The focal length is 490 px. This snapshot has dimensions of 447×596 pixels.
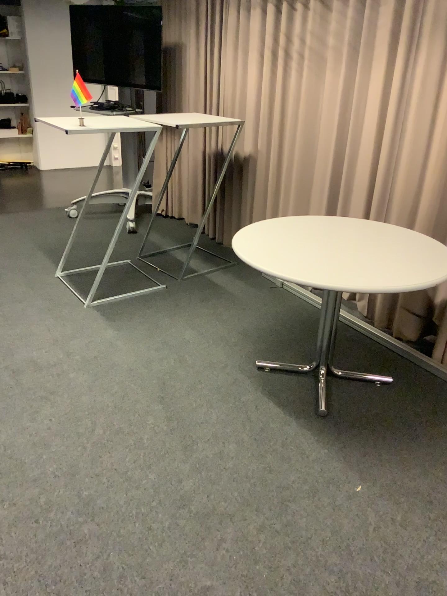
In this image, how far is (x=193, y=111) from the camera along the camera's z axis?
4.41 meters

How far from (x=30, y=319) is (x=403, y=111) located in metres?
2.44

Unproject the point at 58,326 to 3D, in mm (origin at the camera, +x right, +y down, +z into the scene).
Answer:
(-985, 207, 2961)

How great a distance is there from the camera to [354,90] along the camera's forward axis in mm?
2855

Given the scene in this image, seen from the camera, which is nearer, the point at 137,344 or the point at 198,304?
the point at 137,344

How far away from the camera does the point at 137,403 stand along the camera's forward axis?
2320mm

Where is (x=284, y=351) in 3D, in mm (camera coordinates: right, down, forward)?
(346, 338, 2779)

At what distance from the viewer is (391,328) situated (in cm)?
295

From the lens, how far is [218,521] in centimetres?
173

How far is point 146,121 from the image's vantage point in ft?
10.8

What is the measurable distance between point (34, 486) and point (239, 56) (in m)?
3.21

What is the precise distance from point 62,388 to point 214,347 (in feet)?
2.80

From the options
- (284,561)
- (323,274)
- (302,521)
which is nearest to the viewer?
(284,561)

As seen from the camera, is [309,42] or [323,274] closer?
[323,274]

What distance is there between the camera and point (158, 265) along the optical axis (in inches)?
153

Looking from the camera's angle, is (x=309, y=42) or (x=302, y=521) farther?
(x=309, y=42)

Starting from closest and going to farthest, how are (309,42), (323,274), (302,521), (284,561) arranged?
(284,561), (302,521), (323,274), (309,42)

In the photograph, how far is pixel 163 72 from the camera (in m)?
4.31

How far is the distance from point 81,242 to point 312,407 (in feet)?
8.96

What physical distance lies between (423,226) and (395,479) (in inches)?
55.0

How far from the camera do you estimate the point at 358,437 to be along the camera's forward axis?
2.14 metres

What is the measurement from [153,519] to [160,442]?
0.39 m

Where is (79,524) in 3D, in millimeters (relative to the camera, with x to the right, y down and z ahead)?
(-494, 800, 1702)
